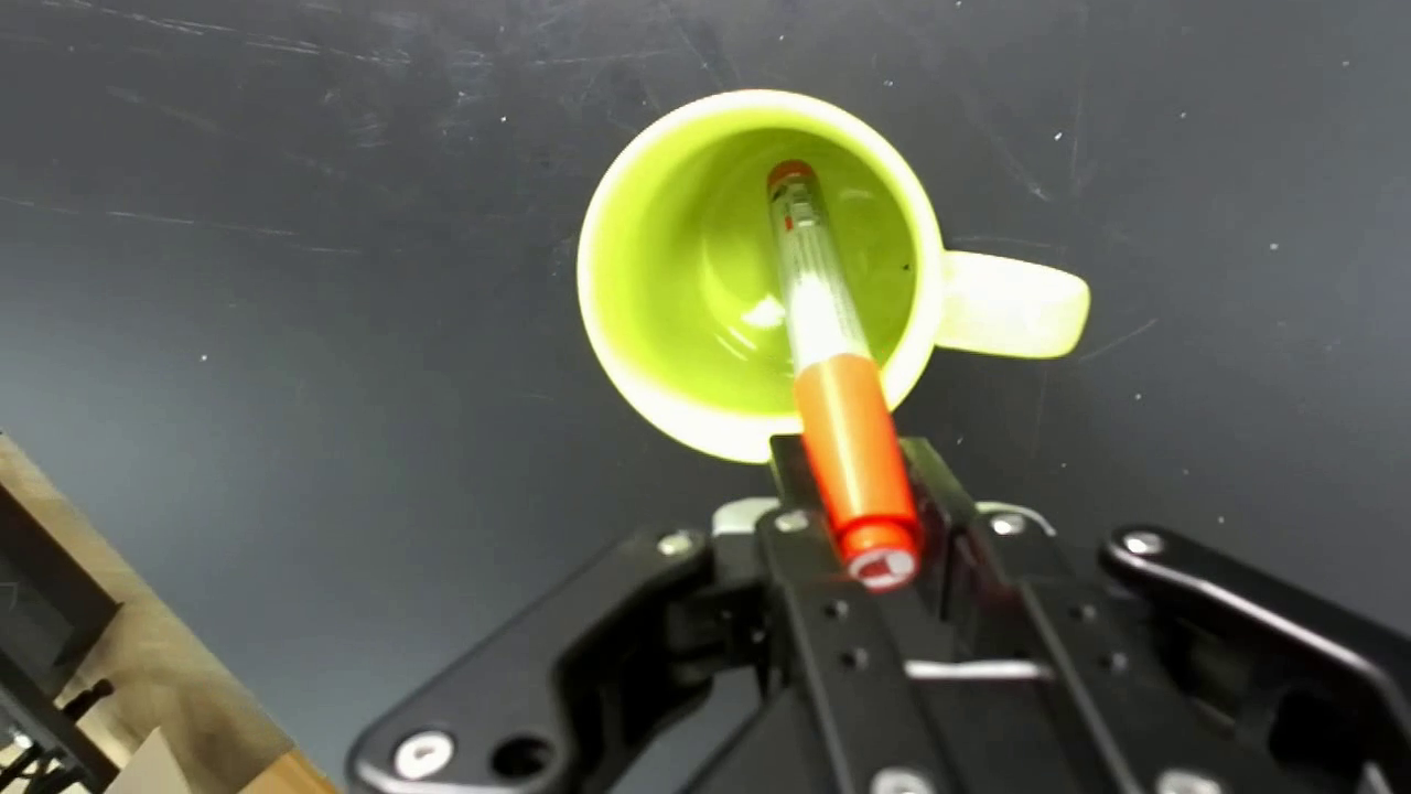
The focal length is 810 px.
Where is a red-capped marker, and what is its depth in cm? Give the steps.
Location: (850, 433)
Opposite edges: (795, 387), (875, 365)
Size in the image = sqrt((875 - 795)^2 + (387 - 365)^2) = 83 px
Actual size ≈ 1.7 cm
Distance from the camera = focal length * actual size / size in the image = 810 * 1.7 / 83 = 16.6 cm
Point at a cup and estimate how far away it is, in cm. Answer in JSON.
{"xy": [678, 268], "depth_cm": 23.7}
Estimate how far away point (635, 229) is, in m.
0.20
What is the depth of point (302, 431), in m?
0.35
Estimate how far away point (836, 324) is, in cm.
17.7
